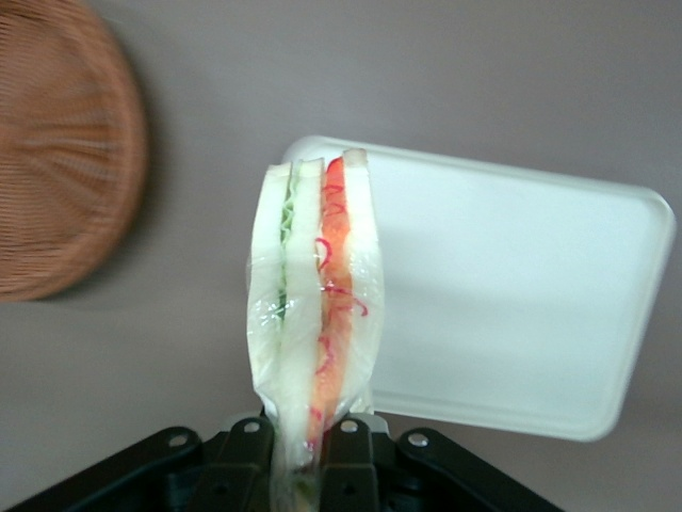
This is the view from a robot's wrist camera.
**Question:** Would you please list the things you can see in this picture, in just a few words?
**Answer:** Wrapped sandwich, white tray, round wicker item, black gripper

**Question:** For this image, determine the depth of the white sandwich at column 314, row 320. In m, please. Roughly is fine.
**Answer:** About 0.15 m

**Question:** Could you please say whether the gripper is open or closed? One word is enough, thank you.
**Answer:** Closed

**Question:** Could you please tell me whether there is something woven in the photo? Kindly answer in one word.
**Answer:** Yes

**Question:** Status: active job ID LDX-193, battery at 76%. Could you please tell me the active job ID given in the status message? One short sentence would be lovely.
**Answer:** The active job ID is LDX-193.

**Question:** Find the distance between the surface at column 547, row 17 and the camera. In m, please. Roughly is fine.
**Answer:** About 0.38 m

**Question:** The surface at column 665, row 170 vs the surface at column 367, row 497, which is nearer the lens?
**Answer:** The surface at column 367, row 497

